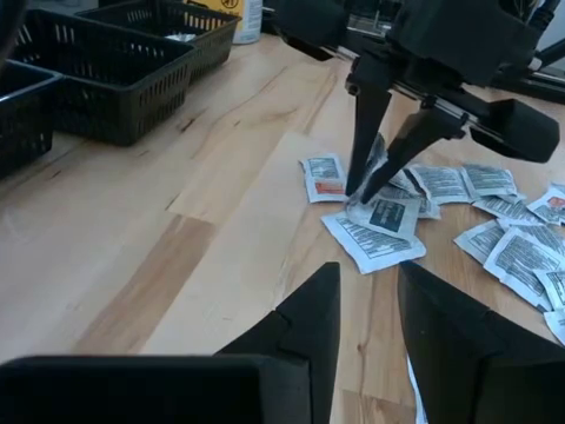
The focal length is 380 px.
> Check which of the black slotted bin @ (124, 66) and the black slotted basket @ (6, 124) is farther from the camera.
the black slotted bin
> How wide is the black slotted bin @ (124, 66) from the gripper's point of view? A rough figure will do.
approx. 142 mm
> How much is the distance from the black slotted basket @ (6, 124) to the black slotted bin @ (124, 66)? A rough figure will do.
approx. 155 mm
